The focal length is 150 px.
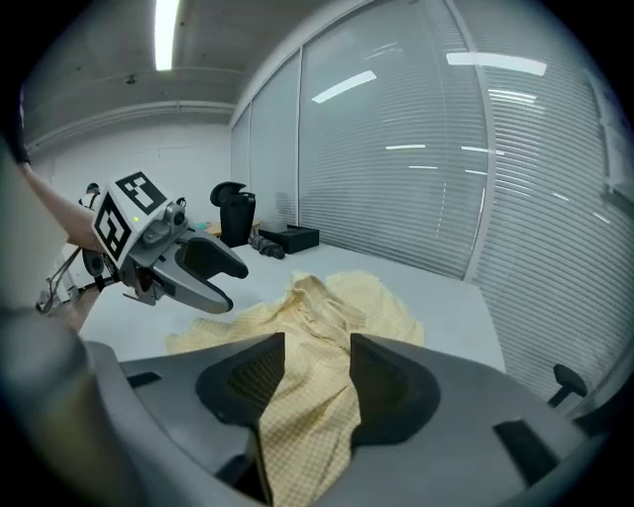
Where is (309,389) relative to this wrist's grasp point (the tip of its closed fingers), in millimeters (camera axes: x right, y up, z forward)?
(-3, -109, 40)

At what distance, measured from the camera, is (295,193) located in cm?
105.5

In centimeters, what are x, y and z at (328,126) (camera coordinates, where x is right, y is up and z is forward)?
(6.0, 74.8, 69.9)

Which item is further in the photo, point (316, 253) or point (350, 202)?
point (350, 202)

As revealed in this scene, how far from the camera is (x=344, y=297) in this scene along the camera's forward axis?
32.5 cm

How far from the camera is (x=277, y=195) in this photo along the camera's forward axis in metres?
1.240

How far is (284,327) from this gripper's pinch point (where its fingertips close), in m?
0.144

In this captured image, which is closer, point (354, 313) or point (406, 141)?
point (354, 313)

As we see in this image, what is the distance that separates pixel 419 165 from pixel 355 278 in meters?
0.507

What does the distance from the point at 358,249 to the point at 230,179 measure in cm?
265.5

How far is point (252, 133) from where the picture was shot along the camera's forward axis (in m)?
1.386

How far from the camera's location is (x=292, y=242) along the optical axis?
0.614 meters

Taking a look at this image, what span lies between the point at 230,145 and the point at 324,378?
324.9 centimetres

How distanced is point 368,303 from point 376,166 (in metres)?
0.602

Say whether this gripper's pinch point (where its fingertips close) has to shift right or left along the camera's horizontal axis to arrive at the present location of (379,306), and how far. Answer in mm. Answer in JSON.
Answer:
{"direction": "right", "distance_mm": 134}

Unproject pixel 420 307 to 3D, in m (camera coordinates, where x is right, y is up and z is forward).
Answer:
(0.238, -0.119, 0.299)

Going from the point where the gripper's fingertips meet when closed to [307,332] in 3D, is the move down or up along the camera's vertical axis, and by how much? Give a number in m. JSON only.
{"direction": "down", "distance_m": 0.066}

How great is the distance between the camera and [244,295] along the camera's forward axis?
339mm

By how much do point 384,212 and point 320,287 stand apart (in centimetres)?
52.1

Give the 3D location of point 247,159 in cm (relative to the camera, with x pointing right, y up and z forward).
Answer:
(-89.9, 122.7, 160.6)

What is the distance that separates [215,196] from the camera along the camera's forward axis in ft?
2.458

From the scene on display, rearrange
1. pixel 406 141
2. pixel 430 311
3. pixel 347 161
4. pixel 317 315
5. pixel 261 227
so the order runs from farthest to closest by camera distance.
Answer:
pixel 261 227 > pixel 347 161 > pixel 406 141 > pixel 430 311 > pixel 317 315

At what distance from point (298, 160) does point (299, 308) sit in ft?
3.408

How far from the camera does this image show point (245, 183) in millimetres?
1775

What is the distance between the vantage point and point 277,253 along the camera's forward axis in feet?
1.865

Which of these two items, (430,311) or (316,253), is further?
(316,253)

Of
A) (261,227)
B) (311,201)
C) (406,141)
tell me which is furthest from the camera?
(261,227)
